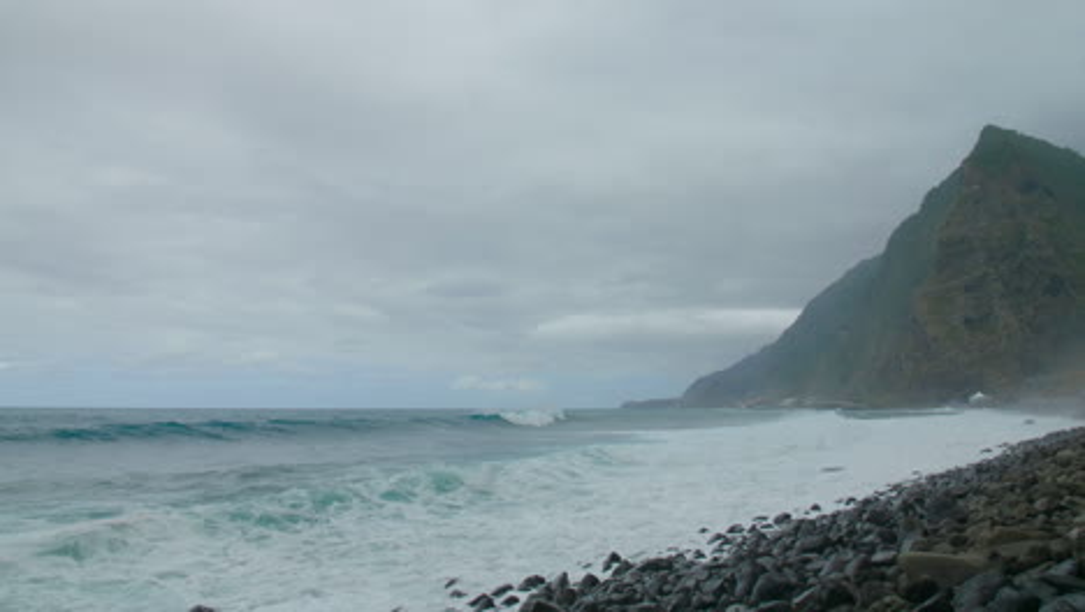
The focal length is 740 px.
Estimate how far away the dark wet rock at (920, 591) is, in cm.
568.4
